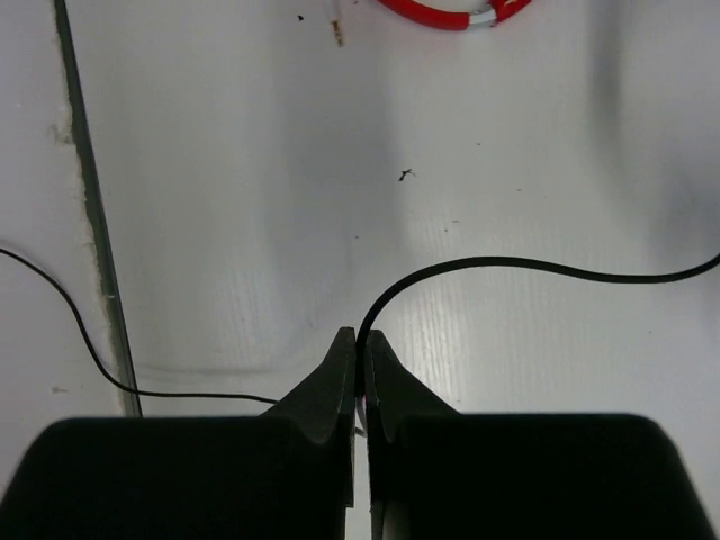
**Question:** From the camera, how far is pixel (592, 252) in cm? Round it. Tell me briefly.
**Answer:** Measured from the camera, pixel (592, 252) is 27 cm away.

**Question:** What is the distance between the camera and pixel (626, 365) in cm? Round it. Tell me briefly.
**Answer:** Measured from the camera, pixel (626, 365) is 28 cm away.

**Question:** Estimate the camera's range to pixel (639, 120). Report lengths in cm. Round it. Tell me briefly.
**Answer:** Pixel (639, 120) appears at a camera distance of 26 cm.

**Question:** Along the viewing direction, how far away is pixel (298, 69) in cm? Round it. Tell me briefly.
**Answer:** From the viewpoint of this photo, pixel (298, 69) is 26 cm away.

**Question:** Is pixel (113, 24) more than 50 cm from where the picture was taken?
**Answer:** no

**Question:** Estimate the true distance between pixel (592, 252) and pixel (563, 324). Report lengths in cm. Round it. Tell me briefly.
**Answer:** A straight line from pixel (592, 252) to pixel (563, 324) would be 5 cm long.

